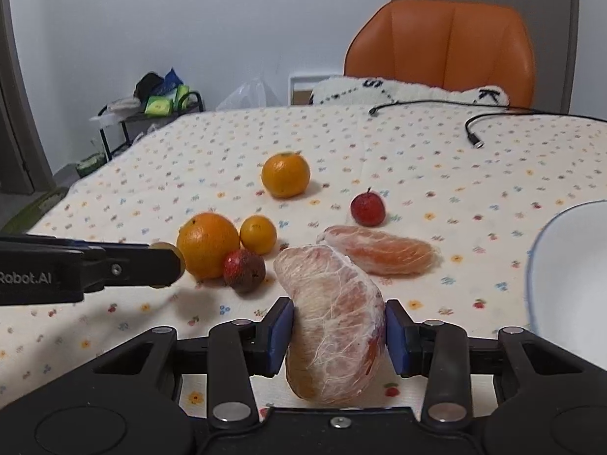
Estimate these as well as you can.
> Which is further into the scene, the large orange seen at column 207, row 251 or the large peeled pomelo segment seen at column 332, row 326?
large orange
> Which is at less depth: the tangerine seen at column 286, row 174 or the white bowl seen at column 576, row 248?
white bowl
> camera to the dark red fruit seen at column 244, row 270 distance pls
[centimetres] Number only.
20.2
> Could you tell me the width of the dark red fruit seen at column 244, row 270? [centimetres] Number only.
2.6
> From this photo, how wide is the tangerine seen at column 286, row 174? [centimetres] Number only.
4.1
